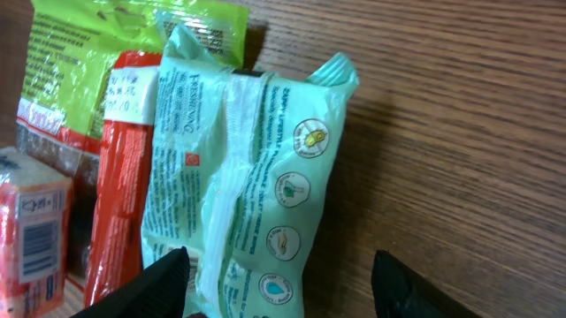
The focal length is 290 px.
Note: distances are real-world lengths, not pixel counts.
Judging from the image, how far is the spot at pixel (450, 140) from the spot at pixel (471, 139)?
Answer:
0.007m.
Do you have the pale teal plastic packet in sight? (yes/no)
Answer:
Yes.
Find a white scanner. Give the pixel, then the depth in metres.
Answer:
No white scanner in view.
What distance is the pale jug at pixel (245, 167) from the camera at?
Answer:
Pale jug not visible.
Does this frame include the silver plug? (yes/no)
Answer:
No.
